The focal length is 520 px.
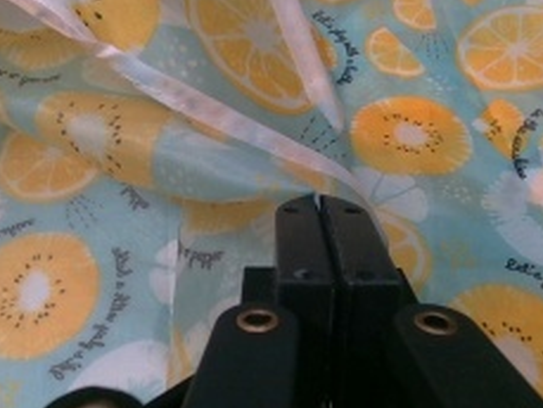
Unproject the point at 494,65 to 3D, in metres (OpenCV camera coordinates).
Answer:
(0.096, -0.060, 0.223)

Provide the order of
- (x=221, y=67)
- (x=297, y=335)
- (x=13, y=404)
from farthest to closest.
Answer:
(x=221, y=67) → (x=13, y=404) → (x=297, y=335)

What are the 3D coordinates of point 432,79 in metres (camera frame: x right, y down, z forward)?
(0.070, -0.054, 0.224)

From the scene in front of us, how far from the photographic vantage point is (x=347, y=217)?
0.099 meters

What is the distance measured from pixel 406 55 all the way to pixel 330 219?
160mm

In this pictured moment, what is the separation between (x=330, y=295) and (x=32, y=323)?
134 mm

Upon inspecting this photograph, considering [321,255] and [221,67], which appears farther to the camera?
[221,67]

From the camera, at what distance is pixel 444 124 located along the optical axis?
210 mm

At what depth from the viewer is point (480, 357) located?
0.063 m

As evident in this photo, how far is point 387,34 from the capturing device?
24.1 centimetres

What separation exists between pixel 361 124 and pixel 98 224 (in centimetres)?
11.2

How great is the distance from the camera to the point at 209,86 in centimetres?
17.7

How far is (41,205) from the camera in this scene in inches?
7.88

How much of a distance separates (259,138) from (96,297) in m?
0.079

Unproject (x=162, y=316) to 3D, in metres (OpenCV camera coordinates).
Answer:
(-0.036, 0.037, 0.171)

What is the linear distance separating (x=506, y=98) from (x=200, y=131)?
5.11 inches

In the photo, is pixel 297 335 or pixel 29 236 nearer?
pixel 297 335

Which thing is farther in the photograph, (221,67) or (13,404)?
(221,67)

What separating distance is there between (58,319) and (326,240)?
0.121 metres

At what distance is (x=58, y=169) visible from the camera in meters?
0.207

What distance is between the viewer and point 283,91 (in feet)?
0.643

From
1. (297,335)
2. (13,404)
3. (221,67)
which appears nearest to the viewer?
(297,335)

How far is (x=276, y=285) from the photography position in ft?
0.260
